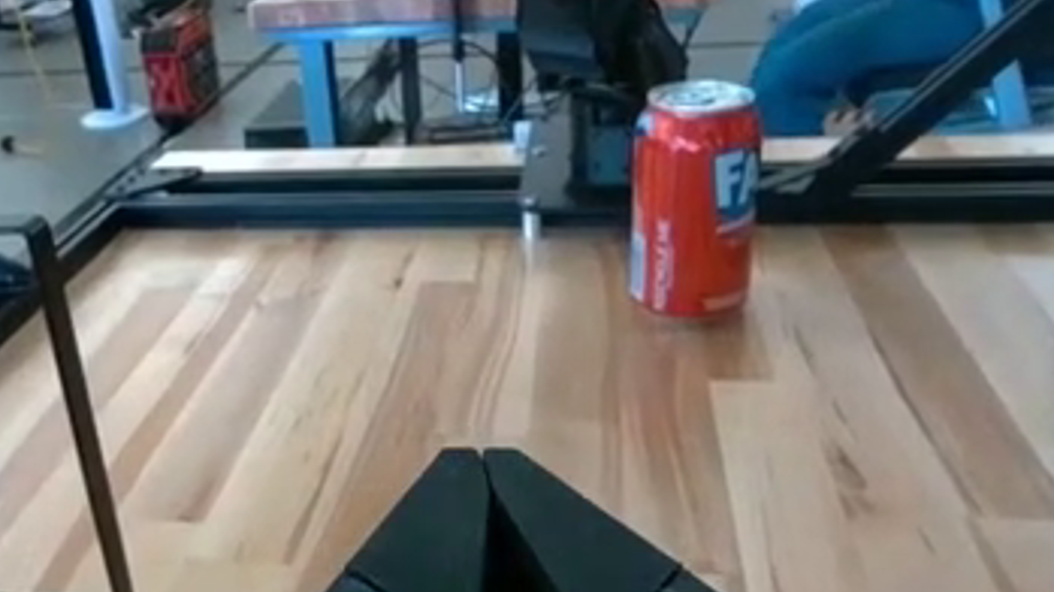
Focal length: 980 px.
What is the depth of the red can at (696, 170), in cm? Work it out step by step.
Physical span ≈ 12.5 cm
Edges: (688, 316), (701, 84)
Apparent span = √((701 - 688)² + (316 - 84)²) = 232 px
Distance = focal length × physical span / apparent span = 980 × 12.5 / 232 = 52.8 cm
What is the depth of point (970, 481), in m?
0.409
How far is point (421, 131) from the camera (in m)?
2.474
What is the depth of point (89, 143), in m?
3.681
